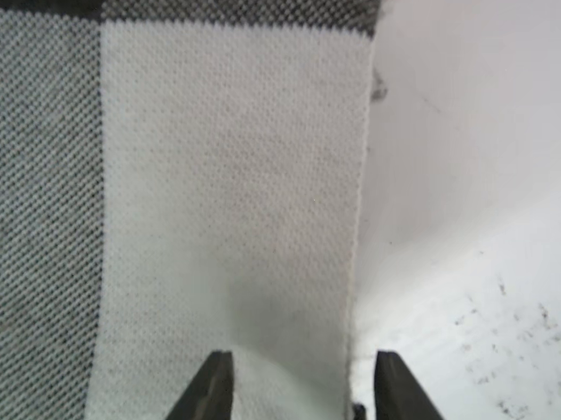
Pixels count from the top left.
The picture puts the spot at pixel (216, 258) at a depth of 11.1cm.
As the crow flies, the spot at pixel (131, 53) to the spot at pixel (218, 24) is 2.5cm.
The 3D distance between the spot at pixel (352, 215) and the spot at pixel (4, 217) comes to 10.1cm.
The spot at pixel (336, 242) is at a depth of 10.4cm.
